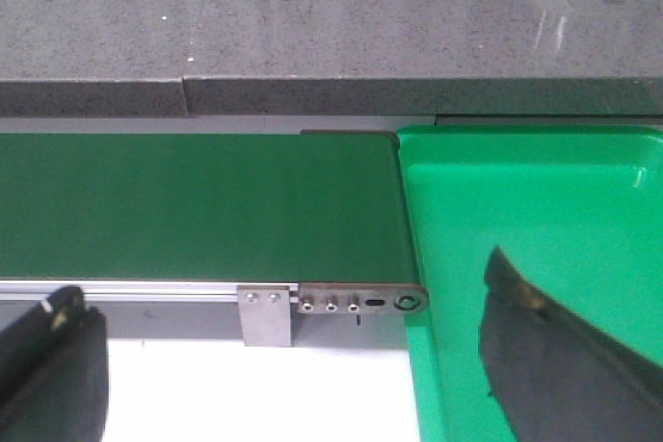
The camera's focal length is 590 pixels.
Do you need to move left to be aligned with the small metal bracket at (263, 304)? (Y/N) Y
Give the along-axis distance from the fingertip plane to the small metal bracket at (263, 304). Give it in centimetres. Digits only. 22.7
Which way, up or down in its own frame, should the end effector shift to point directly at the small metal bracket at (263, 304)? down
